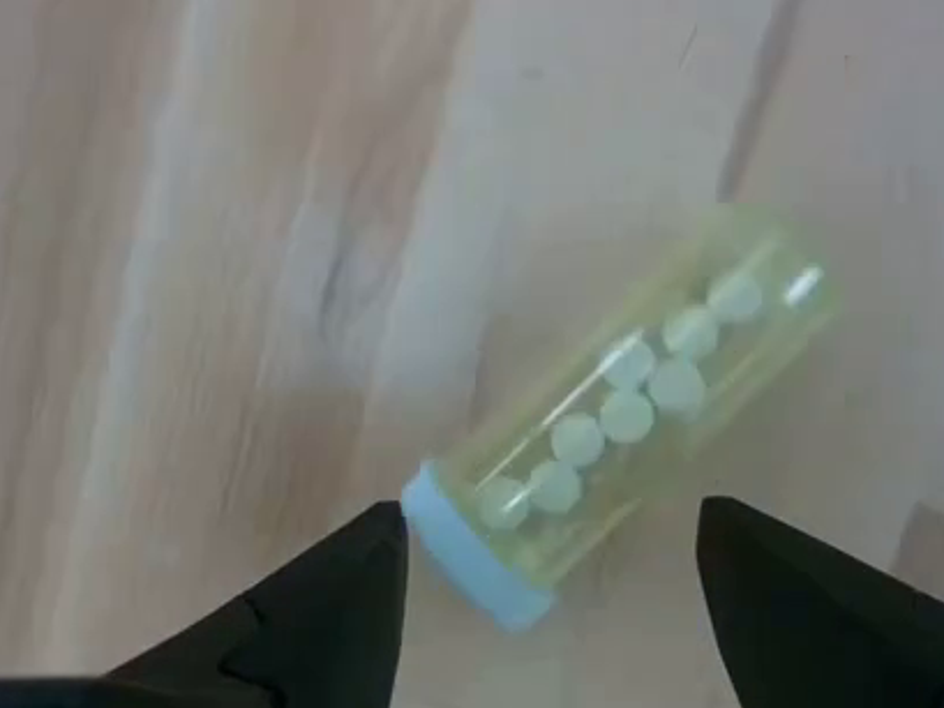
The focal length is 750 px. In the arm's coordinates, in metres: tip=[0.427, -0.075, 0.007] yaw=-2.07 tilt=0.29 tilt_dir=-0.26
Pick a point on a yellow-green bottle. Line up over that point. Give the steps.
Yellow-green bottle: at (626, 439)
Where the gripper would land: (552, 532)
Offset right in the picture ≈ 0.011 m
Offset up in the picture ≈ 0.014 m
Picture right, in the arm's axes = (cos(yaw), sin(yaw)) = (cos(-2.07), sin(-2.07)) = (-0.479, -0.878)
Picture up, in the arm's axes = (-sin(yaw), cos(yaw)) = (0.878, -0.479)
Move = offset right × picture right + offset up × picture up = 0.011 × (-0.479, -0.878) + 0.014 × (0.878, -0.479) = (0.007, -0.016) m
Target = tip + move = (0.427, -0.075) + (0.007, -0.016) = (0.434, -0.091) m
Length of the move = √(0.007² + (-0.016)²) = 0.017 m
Already lined up (within 0.02 m)? 0.017 < 0.02, so yes
